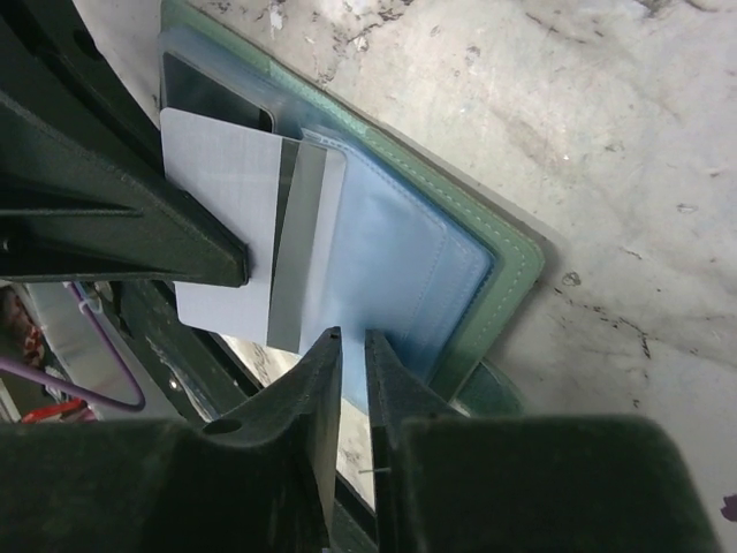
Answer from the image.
How far off is point <656, 176> from whoever took this picture (millimeters)? -> 83
Give me the depth of point <644, 254>. (Unit: millimeters) -> 90
What distance separates point <1, 308> from point <644, 254> (millimeters)? -> 3121
Point <190, 30> farther than point <562, 369> by (millimeters)? -> 46
Tell me which of point <258, 315> and point <1, 308> sits nearer to the lens. -> point <258, 315>
What's the distance between point <562, 369> and point <678, 65> (millimeters)? -> 70
What's the distance to point <678, 65> from the camera position (millimeters)? -> 75
how far apart point <656, 176> and point <190, 30>
(Unit: millimeters) -> 156
